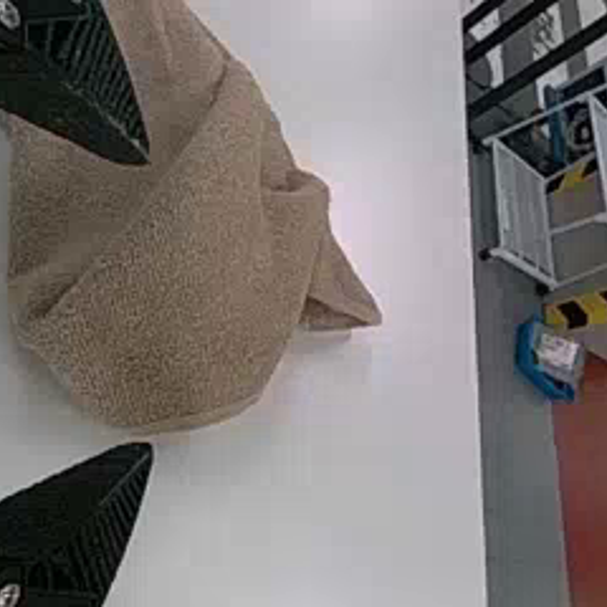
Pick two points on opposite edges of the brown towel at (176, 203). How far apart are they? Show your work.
Physical size: about 18.7 cm
Edges: (14, 307), (281, 137)
Size in pixels = sqrt((281 - 14)^2 + (307 - 137)^2) = 317 px
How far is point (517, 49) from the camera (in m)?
2.92
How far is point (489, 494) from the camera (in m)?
1.73
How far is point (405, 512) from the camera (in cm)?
38.8
